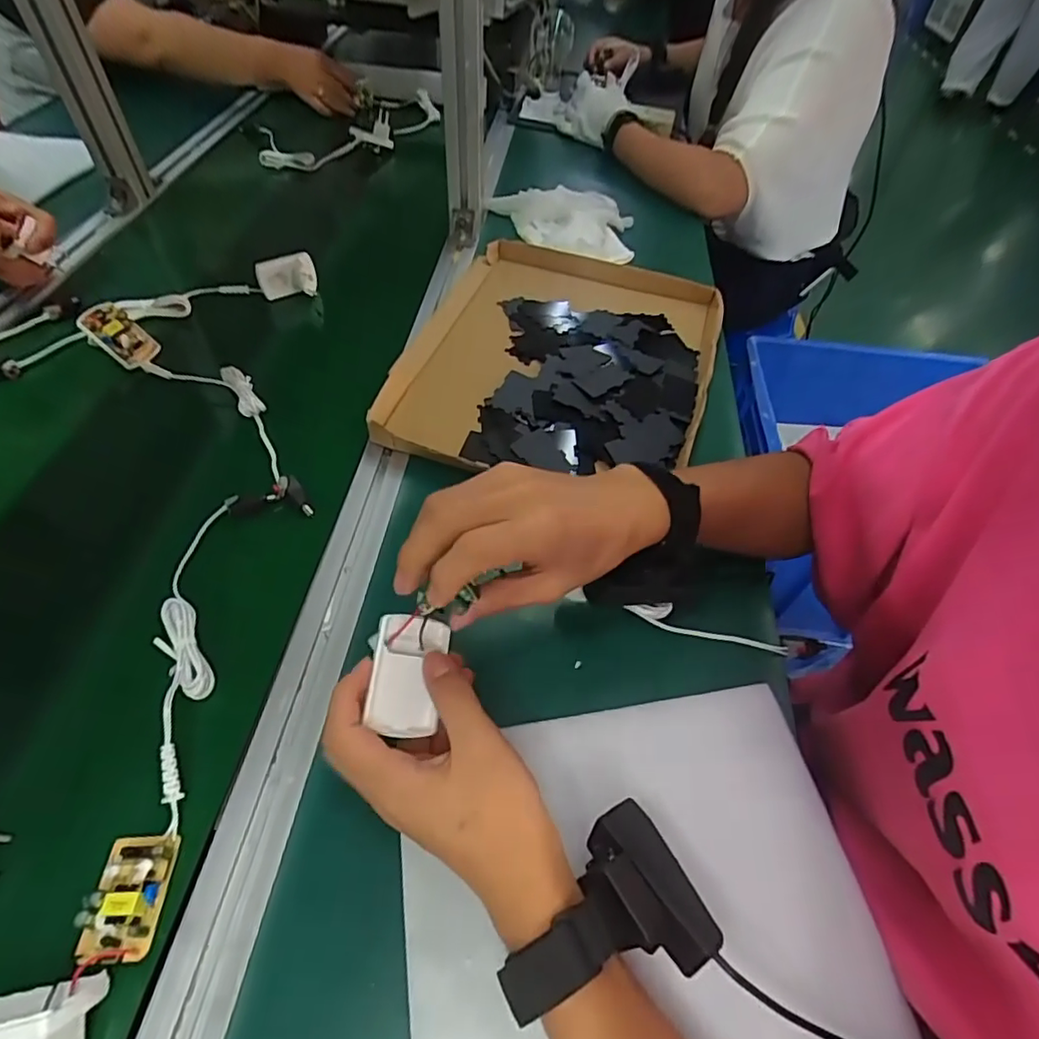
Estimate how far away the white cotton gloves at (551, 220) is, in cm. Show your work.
Endpoints: (488, 200), (626, 229)
Real size ≈ 17.4 cm
Apparent size = √((626 - 488)² + (229 - 200)²) = 141 px
Focal length ≈ 570 px
Depth = focal length · real size / apparent size = 570 · 17.4 / 141 = 70.3 cm
